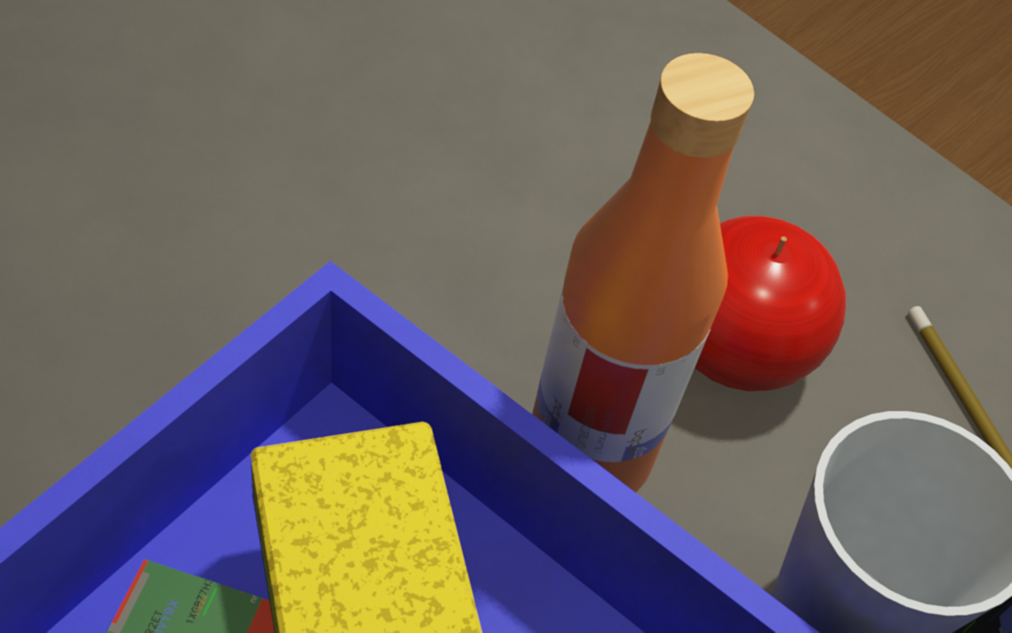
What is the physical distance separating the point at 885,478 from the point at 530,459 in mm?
146

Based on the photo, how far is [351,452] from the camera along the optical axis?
1.614ft

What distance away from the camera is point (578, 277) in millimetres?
474

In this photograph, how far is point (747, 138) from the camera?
2.371ft

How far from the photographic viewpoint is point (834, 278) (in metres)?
0.582

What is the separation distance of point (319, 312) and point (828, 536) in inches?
8.90

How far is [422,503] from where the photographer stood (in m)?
0.484

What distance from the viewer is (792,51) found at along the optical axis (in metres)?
0.769

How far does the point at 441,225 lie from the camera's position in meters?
0.662

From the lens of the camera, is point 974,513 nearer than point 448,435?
Yes

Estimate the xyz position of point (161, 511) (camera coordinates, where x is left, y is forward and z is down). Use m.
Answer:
(0.143, 0.533, 0.081)

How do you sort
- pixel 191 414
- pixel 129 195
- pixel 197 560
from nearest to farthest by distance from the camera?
pixel 191 414 → pixel 197 560 → pixel 129 195

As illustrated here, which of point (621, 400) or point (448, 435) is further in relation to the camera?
point (448, 435)

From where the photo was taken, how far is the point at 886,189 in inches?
28.00

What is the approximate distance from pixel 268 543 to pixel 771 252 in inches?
10.11

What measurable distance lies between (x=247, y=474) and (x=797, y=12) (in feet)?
4.647

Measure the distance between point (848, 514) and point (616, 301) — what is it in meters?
0.160

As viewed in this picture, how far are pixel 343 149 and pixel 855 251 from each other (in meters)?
0.279

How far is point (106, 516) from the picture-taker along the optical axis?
49.6cm

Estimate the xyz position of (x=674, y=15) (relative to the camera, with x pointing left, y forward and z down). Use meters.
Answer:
(-0.102, 0.777, -0.182)

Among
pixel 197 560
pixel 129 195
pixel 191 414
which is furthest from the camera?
pixel 129 195

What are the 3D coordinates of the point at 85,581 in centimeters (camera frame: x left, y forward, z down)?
(16.9, 51.5, 10.6)
